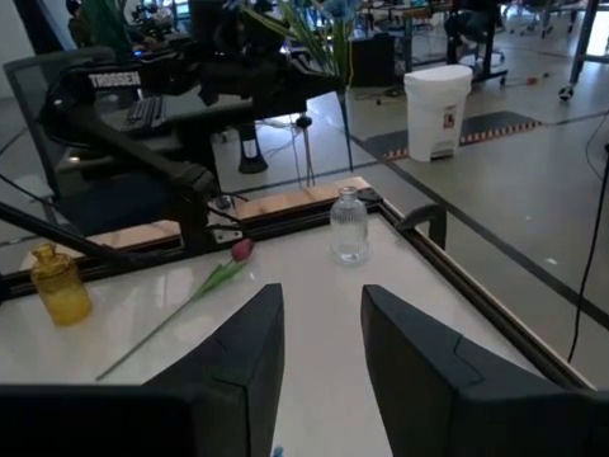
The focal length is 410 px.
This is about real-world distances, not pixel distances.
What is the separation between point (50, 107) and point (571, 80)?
15.789 feet

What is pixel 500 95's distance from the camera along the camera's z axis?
173.13 inches

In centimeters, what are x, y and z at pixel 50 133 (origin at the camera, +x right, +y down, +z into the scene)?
(-44.0, -16.3, 69.0)

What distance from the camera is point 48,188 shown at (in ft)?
5.378

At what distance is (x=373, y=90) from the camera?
5.063 m

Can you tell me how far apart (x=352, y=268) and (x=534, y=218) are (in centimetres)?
204.1

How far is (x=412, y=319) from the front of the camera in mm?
84

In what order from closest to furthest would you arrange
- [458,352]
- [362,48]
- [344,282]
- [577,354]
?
[458,352]
[344,282]
[577,354]
[362,48]

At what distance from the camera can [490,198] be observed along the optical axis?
2590 millimetres

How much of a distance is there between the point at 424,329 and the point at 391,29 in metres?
5.603

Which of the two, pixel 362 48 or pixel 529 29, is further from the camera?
pixel 529 29

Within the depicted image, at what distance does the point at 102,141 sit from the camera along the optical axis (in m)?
0.693

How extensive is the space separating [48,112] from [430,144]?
9.151 ft

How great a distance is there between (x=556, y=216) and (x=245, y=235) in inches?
85.47

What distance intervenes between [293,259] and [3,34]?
6013 millimetres

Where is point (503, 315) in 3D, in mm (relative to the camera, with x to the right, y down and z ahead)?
(267, 117, 565)

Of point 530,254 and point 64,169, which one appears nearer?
point 64,169

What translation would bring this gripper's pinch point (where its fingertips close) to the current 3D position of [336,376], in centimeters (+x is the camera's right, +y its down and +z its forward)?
(3.4, 16.4, 40.3)

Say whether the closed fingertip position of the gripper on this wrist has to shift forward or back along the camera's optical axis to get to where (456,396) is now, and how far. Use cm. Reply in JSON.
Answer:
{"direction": "back", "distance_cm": 5.0}

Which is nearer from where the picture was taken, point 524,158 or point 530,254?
point 530,254

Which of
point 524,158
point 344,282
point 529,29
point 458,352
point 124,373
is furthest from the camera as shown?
point 529,29

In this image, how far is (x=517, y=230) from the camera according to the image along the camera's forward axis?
7.428ft

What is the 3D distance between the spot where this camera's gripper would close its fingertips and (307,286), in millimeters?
564

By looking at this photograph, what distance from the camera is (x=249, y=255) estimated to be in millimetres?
725

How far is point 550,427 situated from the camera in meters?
0.042

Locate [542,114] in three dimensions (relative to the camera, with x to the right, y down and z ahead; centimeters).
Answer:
(211.3, -101.0, 375.4)

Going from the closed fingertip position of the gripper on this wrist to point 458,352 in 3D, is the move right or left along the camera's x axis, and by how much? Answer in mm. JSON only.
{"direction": "right", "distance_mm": 20}
